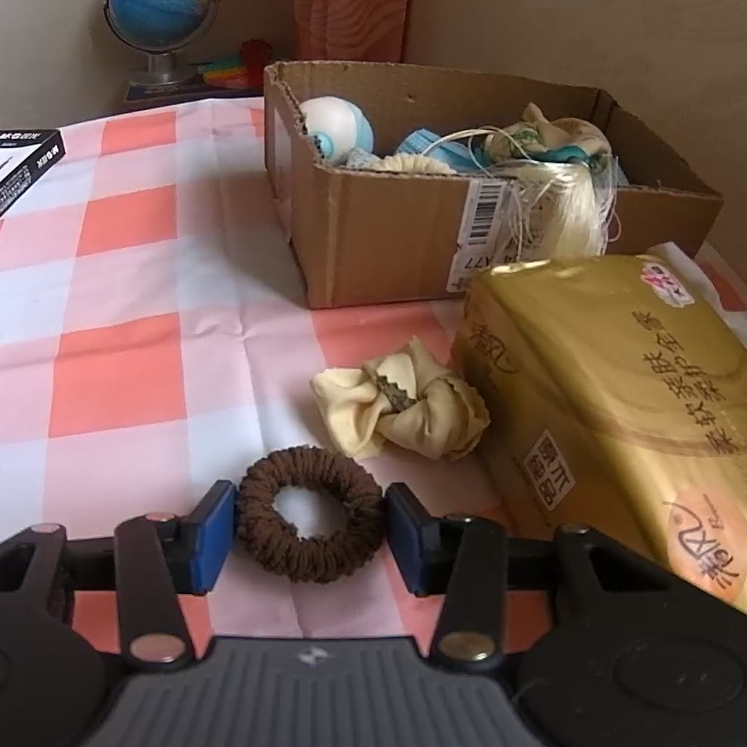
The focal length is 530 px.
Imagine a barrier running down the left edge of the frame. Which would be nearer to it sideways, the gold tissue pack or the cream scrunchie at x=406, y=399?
The cream scrunchie

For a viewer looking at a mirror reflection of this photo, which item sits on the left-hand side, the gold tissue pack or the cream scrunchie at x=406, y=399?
The gold tissue pack

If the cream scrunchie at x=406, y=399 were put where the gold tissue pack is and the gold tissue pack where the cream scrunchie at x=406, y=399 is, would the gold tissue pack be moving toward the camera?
No

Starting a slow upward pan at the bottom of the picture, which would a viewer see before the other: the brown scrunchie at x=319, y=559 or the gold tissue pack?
The brown scrunchie

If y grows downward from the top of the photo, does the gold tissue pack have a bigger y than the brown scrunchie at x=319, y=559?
No

